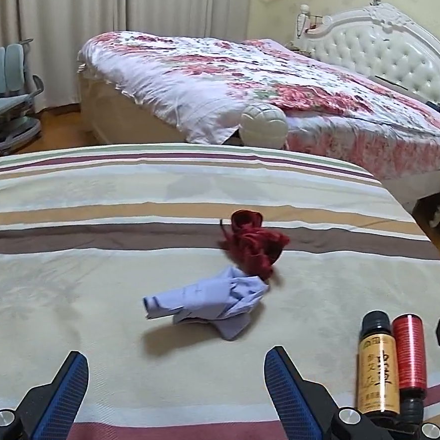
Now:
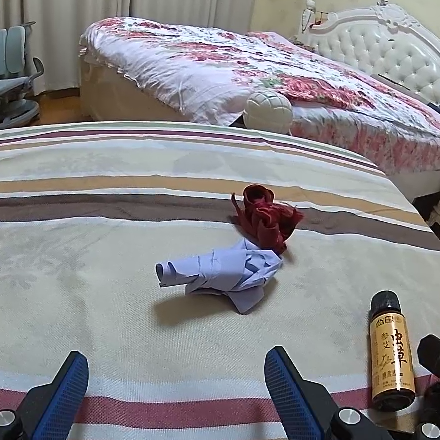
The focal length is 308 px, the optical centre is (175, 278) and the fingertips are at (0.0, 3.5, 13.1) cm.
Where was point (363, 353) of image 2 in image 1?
[350, 373]
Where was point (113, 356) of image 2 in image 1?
[104, 384]
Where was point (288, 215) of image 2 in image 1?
[275, 239]
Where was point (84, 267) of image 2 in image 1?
[79, 298]
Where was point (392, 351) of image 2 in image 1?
[377, 373]
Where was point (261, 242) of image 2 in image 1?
[248, 268]
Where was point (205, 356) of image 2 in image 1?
[192, 383]
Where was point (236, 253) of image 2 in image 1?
[221, 282]
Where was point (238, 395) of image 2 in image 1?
[225, 419]
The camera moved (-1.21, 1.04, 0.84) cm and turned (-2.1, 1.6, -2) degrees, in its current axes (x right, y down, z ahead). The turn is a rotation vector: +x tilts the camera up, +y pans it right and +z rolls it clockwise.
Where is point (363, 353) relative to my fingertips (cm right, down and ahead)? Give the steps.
In image 1: (350, 373)
Lens distortion: too large to triangulate
Estimated depth: about 14.8 cm
Right of the camera: about 10.7 cm
Down from the camera: about 4.3 cm
From the fingertips = (right, down, depth) - fingertips = (10.7, 4.3, 14.8) - (0.0, 3.5, 13.1) = (10.7, 0.8, 1.7) cm
Between the fingers? no
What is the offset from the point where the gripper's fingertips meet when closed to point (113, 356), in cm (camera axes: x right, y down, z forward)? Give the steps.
In image 1: (104, 384)
Lens distortion: too large to triangulate
Estimated depth: about 13.8 cm
Right of the camera: about -2.9 cm
Down from the camera: about 3.6 cm
From the fingertips = (right, down, depth) - fingertips = (-2.9, 3.6, 13.8) - (0.0, 3.5, 13.1) = (-2.9, 0.1, 0.7) cm
Between the fingers? maybe
